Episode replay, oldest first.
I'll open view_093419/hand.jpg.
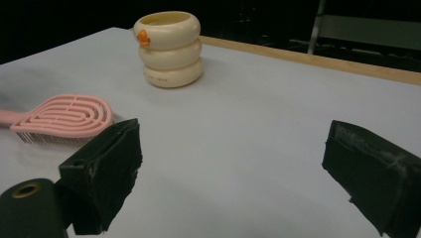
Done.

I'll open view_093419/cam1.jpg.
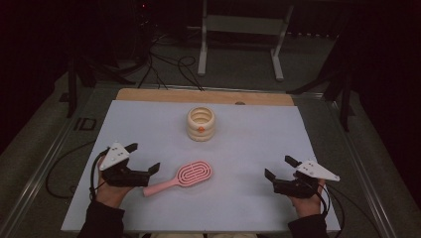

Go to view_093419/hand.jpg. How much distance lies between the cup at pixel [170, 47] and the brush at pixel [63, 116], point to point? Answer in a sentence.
In the real scene, the cup at pixel [170, 47] and the brush at pixel [63, 116] are separated by 162 mm, point to point.
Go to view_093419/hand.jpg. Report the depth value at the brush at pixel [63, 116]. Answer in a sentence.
The brush at pixel [63, 116] has a depth from the camera of 254 mm.
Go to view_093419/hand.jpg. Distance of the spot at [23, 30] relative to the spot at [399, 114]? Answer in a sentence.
The spot at [399, 114] and the spot at [23, 30] are 1328 mm apart.
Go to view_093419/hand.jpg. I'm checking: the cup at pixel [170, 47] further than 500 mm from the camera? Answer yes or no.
No.
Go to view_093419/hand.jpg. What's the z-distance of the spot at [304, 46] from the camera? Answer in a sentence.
The camera sees the spot at [304, 46] at a depth of 1780 mm.
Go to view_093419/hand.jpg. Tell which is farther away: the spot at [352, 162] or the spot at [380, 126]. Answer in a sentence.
Depth comparison of the spot at [352, 162] and the spot at [380, 126]: the farther is the spot at [380, 126].
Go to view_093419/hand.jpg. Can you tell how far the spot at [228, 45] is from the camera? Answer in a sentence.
From where the picture was taken, the spot at [228, 45] is about 535 mm away.
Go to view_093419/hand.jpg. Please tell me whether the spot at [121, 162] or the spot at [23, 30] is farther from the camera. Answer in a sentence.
Of the pair the spot at [121, 162] and the spot at [23, 30], the one farther out is the spot at [23, 30].
